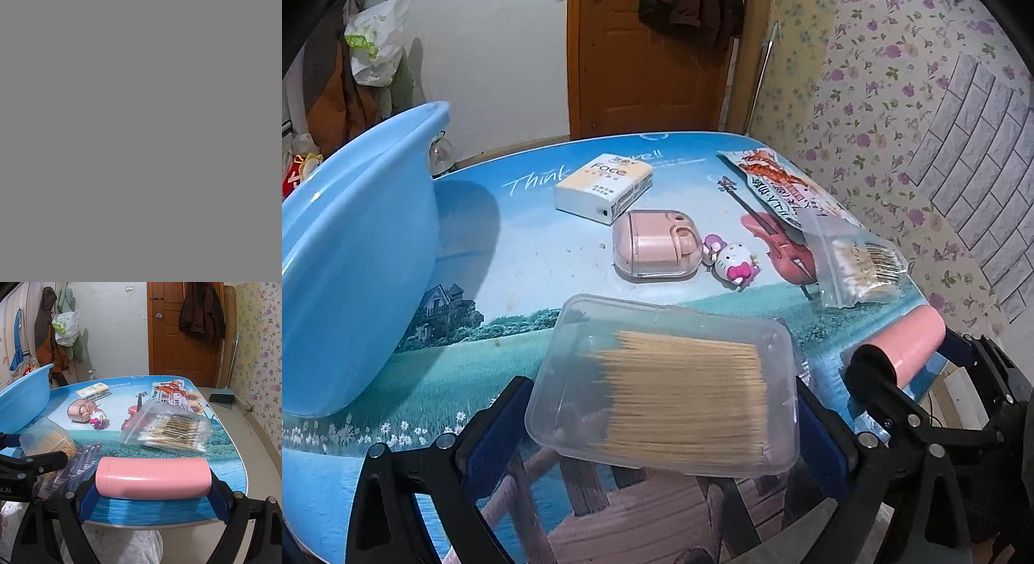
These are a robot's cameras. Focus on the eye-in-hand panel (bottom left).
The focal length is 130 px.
Question: More than 0.3 m between the camera and the tiled floor near column 261, row 456? (Y/N)
Answer: Y.

Question: Which one is farther, camera-wise: the spot at column 95, row 473 or the brown wooden door near column 174, row 325? Use a full sentence.
Answer: Between the brown wooden door near column 174, row 325 and the spot at column 95, row 473, the one that lies farther from the camera is the brown wooden door near column 174, row 325.

Question: i need the depth for the spot at column 152, row 324
[m] Use a full sentence.
Answer: Looking through the camera, the spot at column 152, row 324 is about 1.167 m away.

Question: is the camera less than 0.4 m away from the spot at column 206, row 327
(Y/N)
Answer: N.

Question: Out of the spot at column 259, row 443 and the spot at column 117, row 367, which one is the farther away? Use a full sentence.
Answer: Of the spot at column 259, row 443 and the spot at column 117, row 367, the camera is farther from the spot at column 117, row 367.

